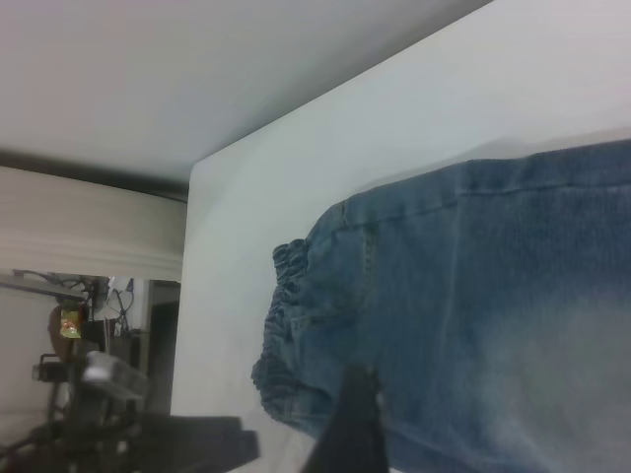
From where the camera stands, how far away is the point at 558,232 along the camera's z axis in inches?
11.43

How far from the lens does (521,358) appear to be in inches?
11.46

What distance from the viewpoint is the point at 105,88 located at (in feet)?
1.98

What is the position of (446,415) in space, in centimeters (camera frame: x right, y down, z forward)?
(7.2, 9.3, 32.2)

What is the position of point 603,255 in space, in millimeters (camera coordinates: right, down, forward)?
(132, 6, 272)

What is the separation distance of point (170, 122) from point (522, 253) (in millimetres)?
492

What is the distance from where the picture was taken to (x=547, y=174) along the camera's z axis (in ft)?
1.00

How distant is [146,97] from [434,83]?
0.33 meters

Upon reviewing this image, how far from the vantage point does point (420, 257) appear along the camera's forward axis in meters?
0.37

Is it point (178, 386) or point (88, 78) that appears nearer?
point (88, 78)

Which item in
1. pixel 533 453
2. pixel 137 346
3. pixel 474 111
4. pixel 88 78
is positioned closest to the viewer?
pixel 533 453

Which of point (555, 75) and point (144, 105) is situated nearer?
point (555, 75)

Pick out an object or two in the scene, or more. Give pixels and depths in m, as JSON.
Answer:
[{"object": "pants", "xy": [493, 335], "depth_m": 0.306}]

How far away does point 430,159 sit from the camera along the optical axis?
41.1cm

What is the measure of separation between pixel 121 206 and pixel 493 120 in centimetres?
73.8

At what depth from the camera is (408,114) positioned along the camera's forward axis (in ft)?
1.43

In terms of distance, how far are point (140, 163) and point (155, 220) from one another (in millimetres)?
172

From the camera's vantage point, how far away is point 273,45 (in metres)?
0.50
